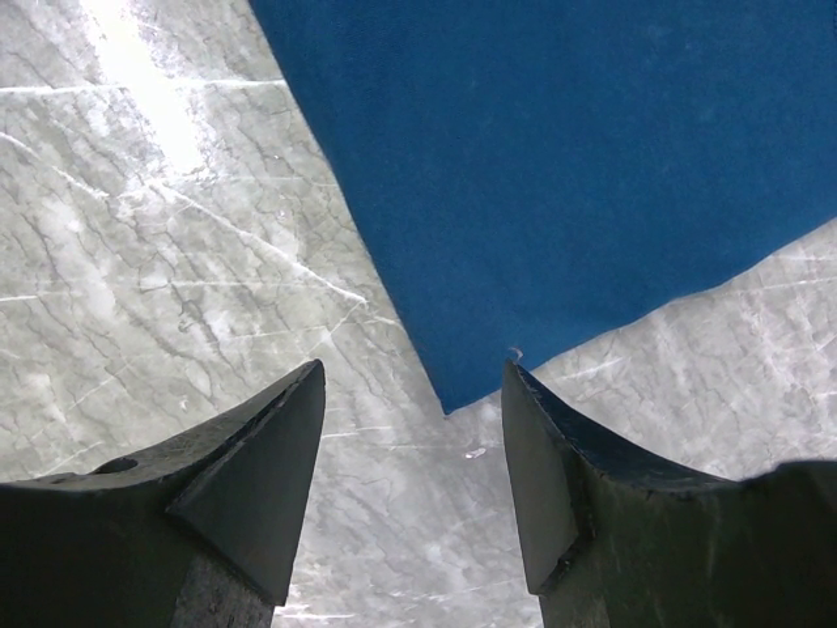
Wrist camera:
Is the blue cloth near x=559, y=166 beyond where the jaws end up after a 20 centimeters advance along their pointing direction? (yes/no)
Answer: no
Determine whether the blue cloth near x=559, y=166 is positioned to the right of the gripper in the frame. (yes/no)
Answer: yes
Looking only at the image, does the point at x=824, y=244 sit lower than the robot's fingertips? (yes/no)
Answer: no
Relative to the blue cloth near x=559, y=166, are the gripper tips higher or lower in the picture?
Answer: lower
